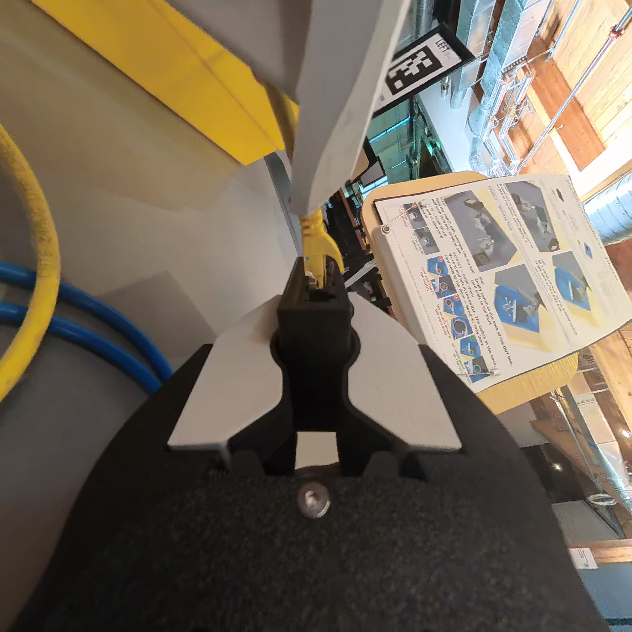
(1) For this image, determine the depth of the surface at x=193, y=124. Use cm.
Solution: Approximately 25.0 centimetres.
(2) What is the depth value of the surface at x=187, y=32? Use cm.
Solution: Depth: 17.4 centimetres.
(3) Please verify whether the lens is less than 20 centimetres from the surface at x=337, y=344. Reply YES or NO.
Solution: YES
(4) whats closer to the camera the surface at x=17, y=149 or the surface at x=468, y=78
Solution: Going with the surface at x=17, y=149.
